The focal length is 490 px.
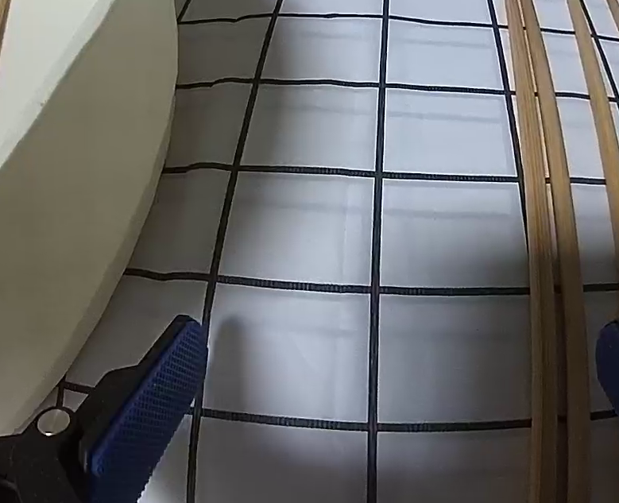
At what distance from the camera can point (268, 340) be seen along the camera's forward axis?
5.28 inches

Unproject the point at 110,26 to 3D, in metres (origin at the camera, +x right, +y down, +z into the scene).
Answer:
(-0.042, -0.043, 0.085)

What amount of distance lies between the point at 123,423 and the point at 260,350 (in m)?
0.058

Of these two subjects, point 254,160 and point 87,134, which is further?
point 254,160

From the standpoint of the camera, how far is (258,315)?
5.41 inches

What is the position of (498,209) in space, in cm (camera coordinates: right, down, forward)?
(5.9, -1.3, 14.4)

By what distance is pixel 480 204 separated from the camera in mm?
145

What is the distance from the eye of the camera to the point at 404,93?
0.546ft

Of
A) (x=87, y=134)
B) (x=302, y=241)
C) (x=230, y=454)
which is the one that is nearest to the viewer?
(x=87, y=134)

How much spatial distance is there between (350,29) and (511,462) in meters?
0.167

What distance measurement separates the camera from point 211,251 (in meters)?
0.147

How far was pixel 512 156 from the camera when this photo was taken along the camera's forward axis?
0.151m

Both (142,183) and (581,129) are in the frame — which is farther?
(581,129)

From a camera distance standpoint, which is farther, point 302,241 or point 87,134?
point 302,241

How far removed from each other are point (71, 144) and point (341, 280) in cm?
8.3

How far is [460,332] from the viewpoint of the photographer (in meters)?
0.129

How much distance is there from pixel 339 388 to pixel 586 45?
0.167 m

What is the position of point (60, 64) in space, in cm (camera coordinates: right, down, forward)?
(-4.7, -3.1, 7.6)

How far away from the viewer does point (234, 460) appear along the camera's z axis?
0.397ft

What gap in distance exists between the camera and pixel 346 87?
0.557ft

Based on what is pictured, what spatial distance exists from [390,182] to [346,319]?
4.7 cm

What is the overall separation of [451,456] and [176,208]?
110 mm

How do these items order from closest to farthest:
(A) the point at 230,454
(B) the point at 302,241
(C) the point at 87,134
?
(C) the point at 87,134 → (A) the point at 230,454 → (B) the point at 302,241
